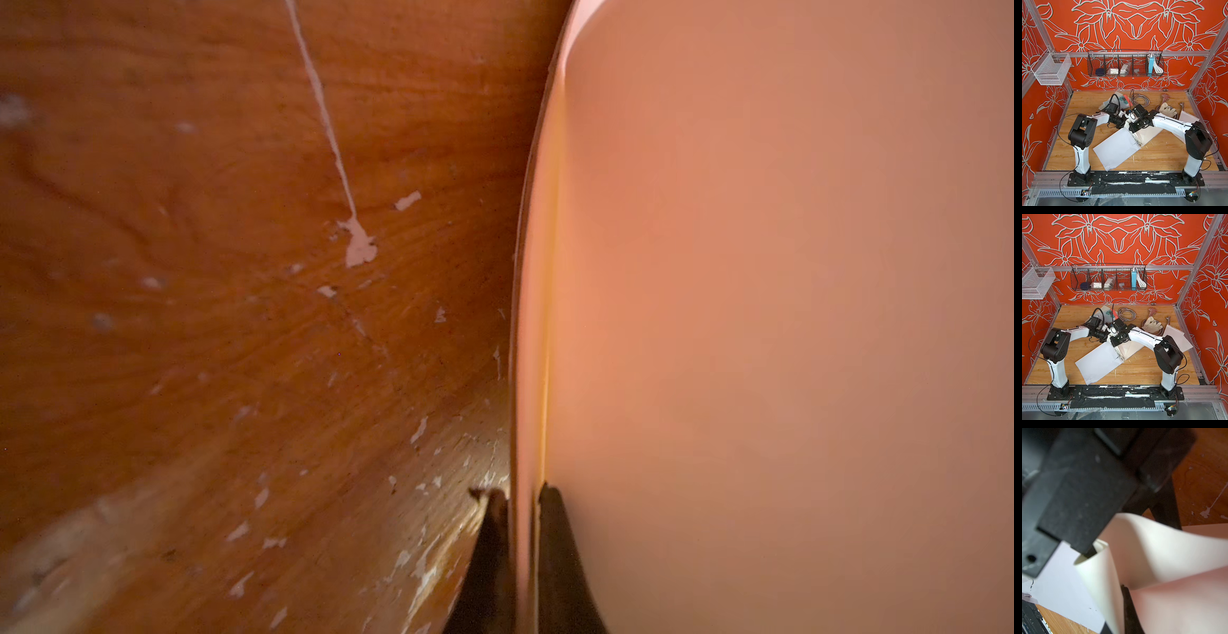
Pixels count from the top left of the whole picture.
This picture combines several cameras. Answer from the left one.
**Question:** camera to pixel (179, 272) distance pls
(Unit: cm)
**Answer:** 6.9cm

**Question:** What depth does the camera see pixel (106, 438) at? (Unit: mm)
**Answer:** 66mm

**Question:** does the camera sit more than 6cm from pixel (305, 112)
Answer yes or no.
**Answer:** yes

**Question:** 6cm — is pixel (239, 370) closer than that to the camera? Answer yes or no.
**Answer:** no

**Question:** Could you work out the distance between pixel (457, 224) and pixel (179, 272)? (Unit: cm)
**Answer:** 8.1cm

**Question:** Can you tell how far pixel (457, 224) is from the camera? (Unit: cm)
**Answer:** 13.3cm

